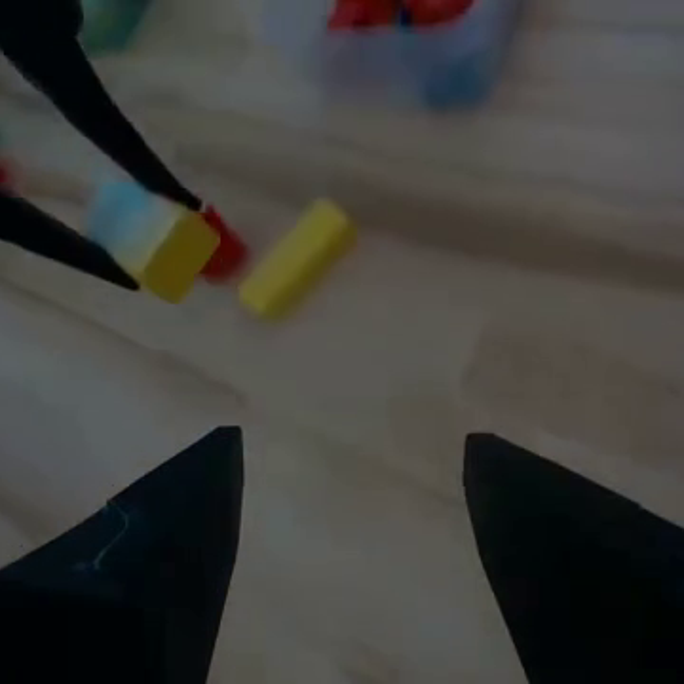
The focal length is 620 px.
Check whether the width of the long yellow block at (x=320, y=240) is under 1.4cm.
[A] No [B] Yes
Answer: [A] No
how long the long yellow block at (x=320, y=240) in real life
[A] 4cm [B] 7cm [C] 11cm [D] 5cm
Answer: [B] 7cm
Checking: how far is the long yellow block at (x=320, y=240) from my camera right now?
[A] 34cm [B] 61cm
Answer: [A] 34cm
